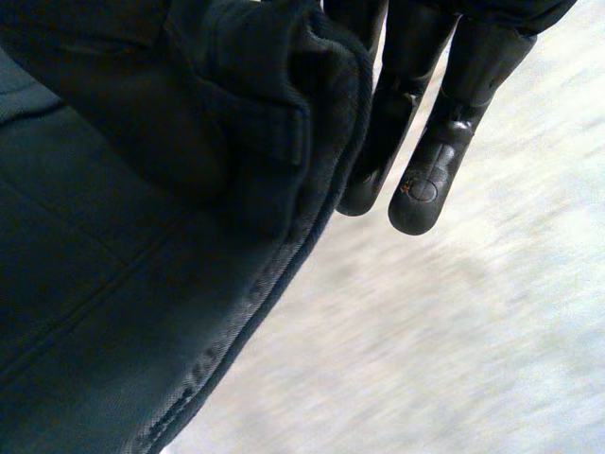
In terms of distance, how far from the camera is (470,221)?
590mm

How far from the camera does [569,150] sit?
59.6 cm

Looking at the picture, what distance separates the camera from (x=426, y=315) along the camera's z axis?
1.863ft

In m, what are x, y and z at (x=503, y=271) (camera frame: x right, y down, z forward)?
(0.314, 0.074, 0.569)

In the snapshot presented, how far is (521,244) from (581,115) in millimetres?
243

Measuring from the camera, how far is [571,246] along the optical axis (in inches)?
22.27

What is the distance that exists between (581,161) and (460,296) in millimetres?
296

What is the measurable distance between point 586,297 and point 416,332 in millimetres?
256

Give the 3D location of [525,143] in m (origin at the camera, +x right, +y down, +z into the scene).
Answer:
(0.371, -0.132, 0.607)

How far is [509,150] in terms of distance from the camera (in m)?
0.607

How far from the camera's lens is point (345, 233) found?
0.608 meters

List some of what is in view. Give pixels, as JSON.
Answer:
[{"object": "thick stitched hem", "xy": [311, 188]}]

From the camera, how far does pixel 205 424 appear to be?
1.873 ft

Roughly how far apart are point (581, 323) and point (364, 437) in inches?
14.18

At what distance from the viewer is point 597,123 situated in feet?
1.970
